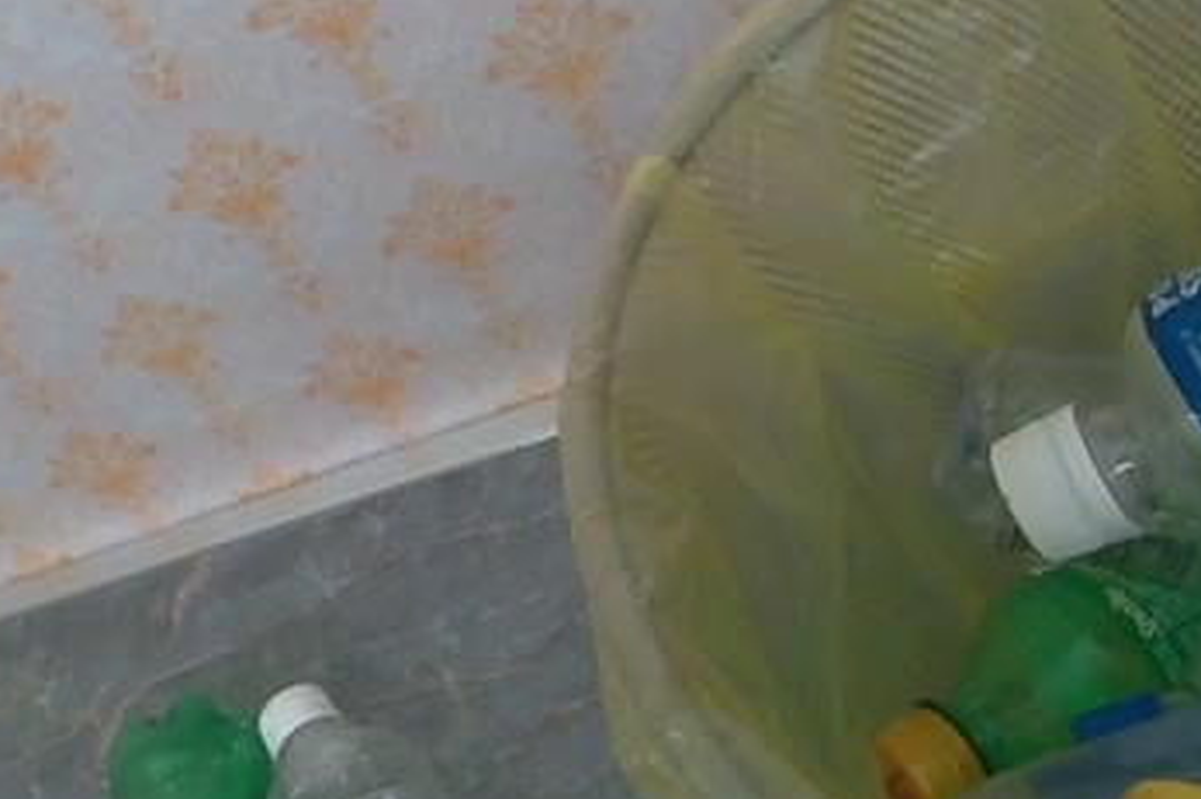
in the photo, does the bin at column 1192, row 19 have to go down or up to get to the white cap at column 1071, row 513?
(A) up (B) down
Answer:
(B) down
Which way sideways should the bin at column 1192, row 19 move so that it sits halfway across the photo horizontally?
(A) right (B) left
Answer:
(B) left
Is the width of the white cap at column 1071, row 513 shorter than 0.0094 m?
(A) No (B) Yes
Answer:
(A) No
